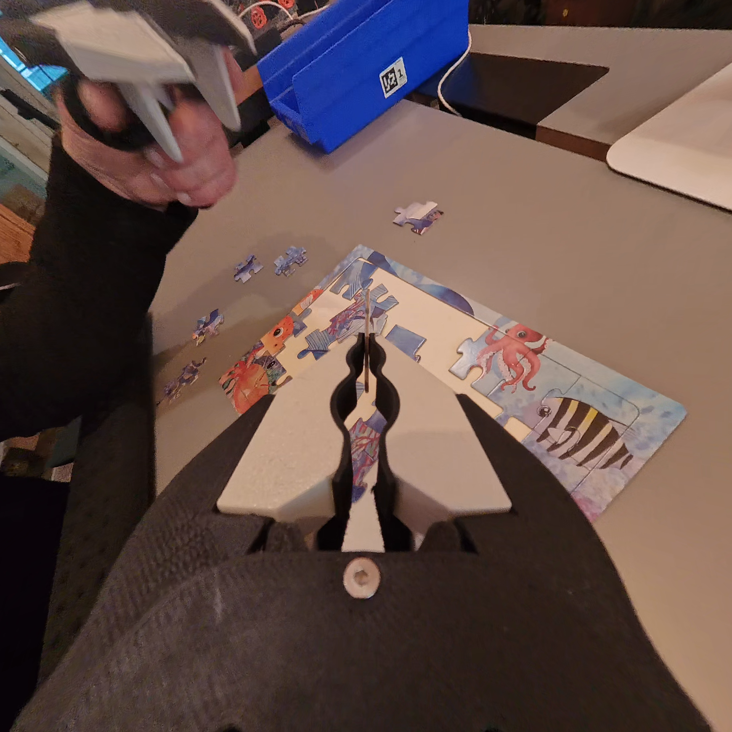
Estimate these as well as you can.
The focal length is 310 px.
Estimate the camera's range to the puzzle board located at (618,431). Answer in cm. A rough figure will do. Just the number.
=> 17
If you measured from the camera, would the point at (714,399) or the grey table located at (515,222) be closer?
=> point at (714,399)
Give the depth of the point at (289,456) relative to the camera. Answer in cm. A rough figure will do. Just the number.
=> 7
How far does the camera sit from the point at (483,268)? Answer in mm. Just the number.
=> 264
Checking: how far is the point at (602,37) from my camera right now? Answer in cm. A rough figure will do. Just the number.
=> 35
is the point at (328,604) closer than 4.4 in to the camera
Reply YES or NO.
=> YES
